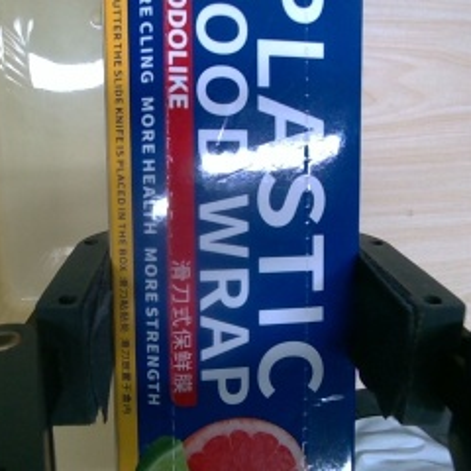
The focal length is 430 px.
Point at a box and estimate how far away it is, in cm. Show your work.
Position in the image: (234, 73)
Endpoints: (112, 235), (356, 235)
Size in pixels = 356 - 112 = 244 px
Actual size ≈ 5.0 cm
Depth = focal length × actual size / size in pixels = 430 × 5.0 / 244 = 8.8 cm
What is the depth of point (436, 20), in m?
0.299
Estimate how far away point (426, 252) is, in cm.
34.2
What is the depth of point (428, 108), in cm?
31.4
